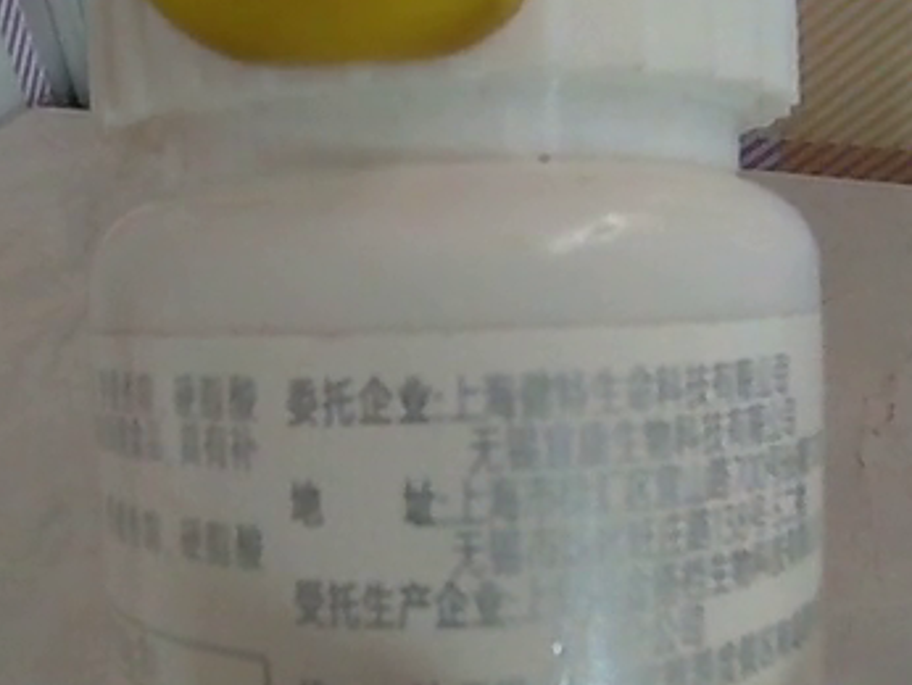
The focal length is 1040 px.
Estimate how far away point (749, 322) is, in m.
0.056
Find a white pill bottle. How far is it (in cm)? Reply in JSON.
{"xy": [459, 372], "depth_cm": 5.0}
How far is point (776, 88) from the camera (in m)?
0.063
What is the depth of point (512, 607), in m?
0.050
